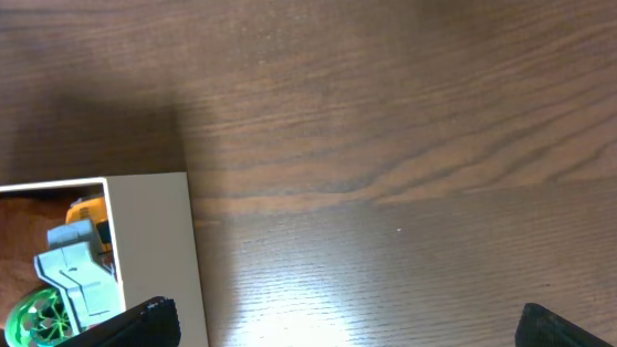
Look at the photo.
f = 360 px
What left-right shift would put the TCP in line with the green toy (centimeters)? left by 22.6
